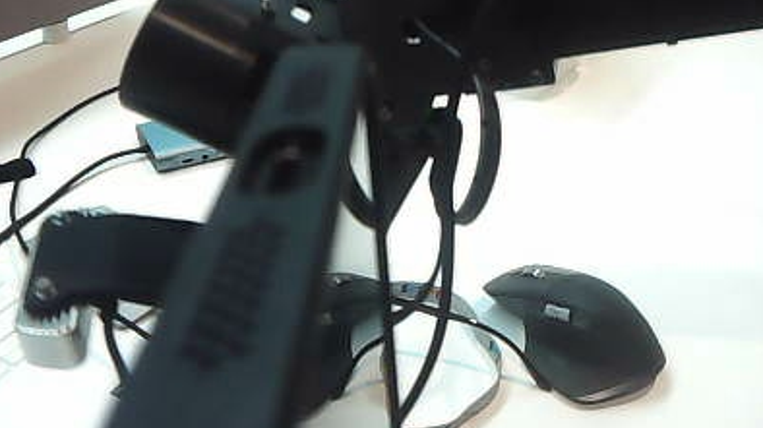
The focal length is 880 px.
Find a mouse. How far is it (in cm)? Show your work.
Location: (579, 330)
Opposite edges: (525, 268), (628, 396)
Span in the image = √((628 − 525)² + (396 − 268)²) = 164 px
Physical span ≈ 10.3 cm
Distance from the camera = focal length × physical span / span in the image = 880 × 10.3 / 164 = 55.3 cm
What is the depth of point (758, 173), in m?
0.776
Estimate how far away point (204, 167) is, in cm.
68.7
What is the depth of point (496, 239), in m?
0.656
